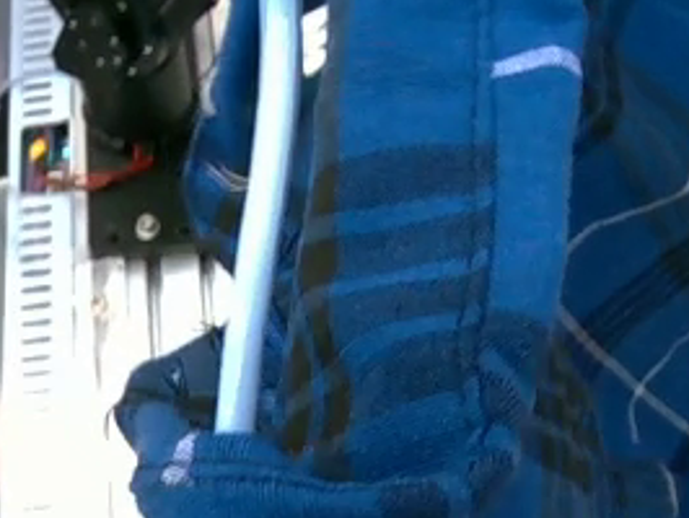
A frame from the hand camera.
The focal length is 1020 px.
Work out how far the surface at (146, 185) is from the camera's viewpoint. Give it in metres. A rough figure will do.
About 0.59 metres.
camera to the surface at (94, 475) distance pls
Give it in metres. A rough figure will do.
About 0.50 metres.
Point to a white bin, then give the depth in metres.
White bin not found.
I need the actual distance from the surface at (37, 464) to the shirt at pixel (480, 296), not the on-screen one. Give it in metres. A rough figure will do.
About 0.42 metres.
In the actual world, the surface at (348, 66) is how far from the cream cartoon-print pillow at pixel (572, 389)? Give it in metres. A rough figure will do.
Cream cartoon-print pillow not visible.
